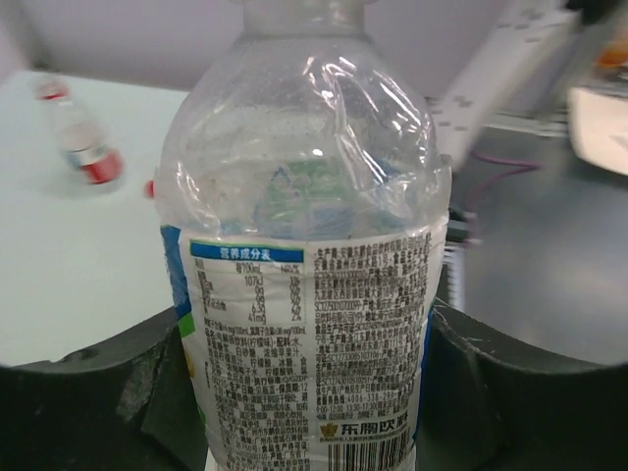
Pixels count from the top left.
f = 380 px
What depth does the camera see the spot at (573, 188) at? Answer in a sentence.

It's 0.620 m away.

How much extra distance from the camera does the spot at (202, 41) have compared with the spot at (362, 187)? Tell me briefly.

0.632 m.

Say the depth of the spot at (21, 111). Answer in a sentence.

It's about 0.691 m away.

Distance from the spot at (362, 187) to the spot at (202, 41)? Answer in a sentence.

My estimate is 0.759 m.

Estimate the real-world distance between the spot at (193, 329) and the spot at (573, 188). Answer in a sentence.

It's about 0.704 m.

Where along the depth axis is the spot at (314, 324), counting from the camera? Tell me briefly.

Maybe 0.078 m.

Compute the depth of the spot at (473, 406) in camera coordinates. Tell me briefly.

Roughly 0.073 m.

